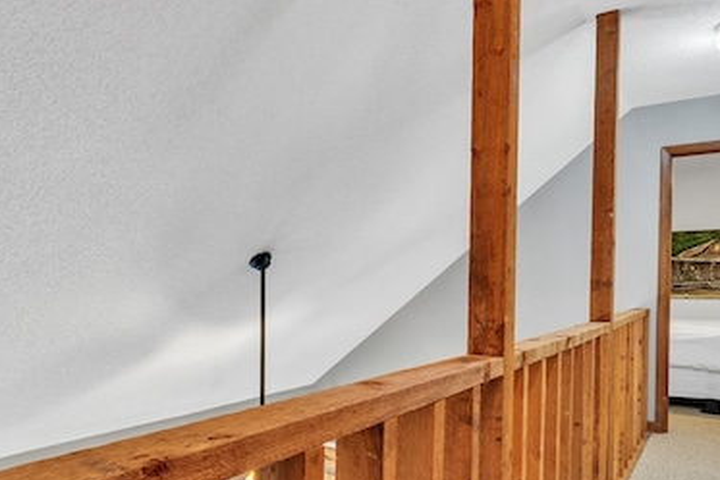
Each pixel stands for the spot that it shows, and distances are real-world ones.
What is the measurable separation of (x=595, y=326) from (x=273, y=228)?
1.37 m

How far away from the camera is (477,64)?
1.38m

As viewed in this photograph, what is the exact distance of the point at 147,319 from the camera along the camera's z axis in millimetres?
2602

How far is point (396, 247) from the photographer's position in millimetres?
3706

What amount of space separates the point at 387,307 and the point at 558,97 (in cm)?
210

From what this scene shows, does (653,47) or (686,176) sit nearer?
(653,47)

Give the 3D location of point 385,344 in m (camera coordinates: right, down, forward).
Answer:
(0.21, 0.94, 5.22)

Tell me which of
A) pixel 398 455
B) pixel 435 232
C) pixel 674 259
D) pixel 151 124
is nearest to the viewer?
pixel 398 455

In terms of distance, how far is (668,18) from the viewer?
2.97 m

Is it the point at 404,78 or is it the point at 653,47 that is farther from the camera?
the point at 653,47

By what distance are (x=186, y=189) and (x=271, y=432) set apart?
1500 mm

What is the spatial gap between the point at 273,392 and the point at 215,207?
2921mm

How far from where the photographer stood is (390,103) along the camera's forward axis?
2.36m

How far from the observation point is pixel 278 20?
1.67m

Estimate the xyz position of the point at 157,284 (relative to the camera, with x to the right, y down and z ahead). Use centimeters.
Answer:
(-86, 19, 240)

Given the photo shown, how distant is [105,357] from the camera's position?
8.91 feet

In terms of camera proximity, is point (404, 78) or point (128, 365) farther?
point (128, 365)

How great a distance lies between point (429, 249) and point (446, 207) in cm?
60

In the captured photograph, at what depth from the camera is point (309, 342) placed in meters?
4.35

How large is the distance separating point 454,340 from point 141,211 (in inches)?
134

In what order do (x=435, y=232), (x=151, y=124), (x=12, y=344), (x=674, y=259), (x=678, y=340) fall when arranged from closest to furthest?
(x=151, y=124) < (x=12, y=344) < (x=435, y=232) < (x=678, y=340) < (x=674, y=259)

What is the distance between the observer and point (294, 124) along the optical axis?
207 centimetres

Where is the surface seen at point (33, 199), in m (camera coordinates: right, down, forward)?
(-0.94, -0.12, 1.62)
